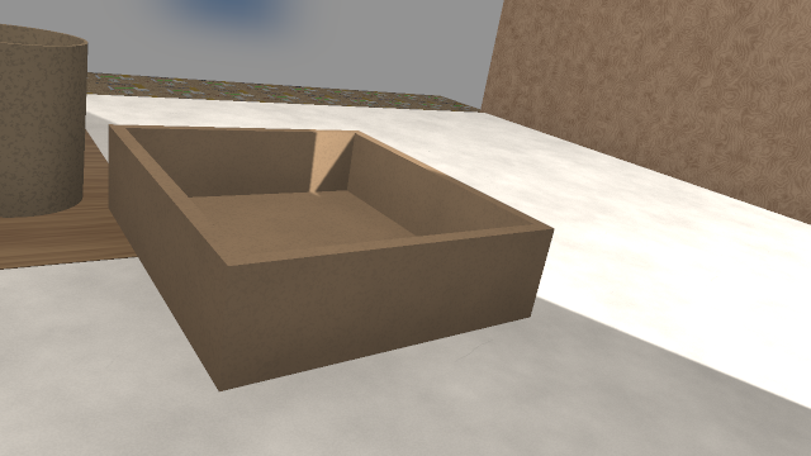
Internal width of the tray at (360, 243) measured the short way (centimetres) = 16.9
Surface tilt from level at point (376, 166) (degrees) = 90
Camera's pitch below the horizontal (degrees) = 20
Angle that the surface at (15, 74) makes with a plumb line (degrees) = 2
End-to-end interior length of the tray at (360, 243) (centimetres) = 19.5
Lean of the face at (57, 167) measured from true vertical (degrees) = 3
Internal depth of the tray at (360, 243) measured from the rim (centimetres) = 4.8
